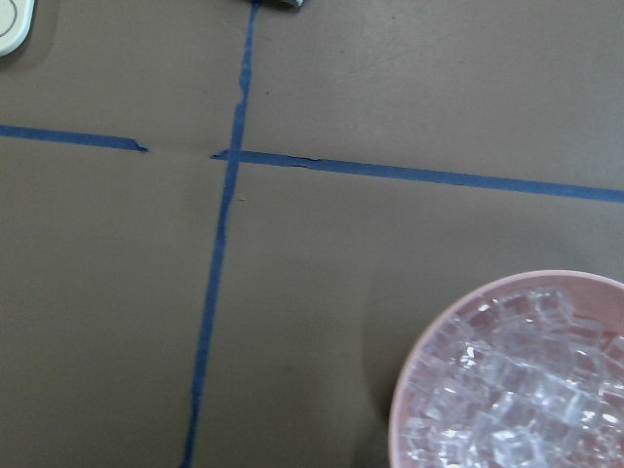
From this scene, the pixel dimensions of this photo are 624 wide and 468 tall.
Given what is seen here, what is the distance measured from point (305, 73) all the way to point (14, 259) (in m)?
0.293

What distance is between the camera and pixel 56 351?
1.213 feet

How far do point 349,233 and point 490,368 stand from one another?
0.146 m

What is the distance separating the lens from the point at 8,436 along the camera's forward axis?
0.363 m

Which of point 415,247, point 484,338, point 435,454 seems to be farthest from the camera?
point 415,247

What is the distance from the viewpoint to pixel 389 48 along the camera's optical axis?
39.3 centimetres

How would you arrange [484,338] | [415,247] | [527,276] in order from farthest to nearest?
1. [415,247]
2. [484,338]
3. [527,276]

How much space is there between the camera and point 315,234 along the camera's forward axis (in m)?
0.376

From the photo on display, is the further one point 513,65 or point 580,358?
point 513,65

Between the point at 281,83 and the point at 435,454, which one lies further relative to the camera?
the point at 281,83

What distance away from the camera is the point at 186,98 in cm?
39.0

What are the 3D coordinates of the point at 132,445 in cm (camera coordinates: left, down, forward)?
(14.5, 17.1, 36.1)

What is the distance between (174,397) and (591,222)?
37.2cm

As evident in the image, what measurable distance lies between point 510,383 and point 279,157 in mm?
245

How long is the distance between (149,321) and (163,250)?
0.195 feet

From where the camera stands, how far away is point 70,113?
0.390 m

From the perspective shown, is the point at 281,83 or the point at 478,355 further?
the point at 281,83

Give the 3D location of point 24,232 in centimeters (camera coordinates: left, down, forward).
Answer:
(24.4, 0.0, 38.0)

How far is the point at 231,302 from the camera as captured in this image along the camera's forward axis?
37.2 cm

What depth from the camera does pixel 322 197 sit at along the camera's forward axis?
38.0cm

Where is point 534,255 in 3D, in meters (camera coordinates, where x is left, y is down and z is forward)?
(-0.183, 0.019, 0.372)

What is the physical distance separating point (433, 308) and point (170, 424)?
0.762 feet

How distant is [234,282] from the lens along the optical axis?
37.3cm
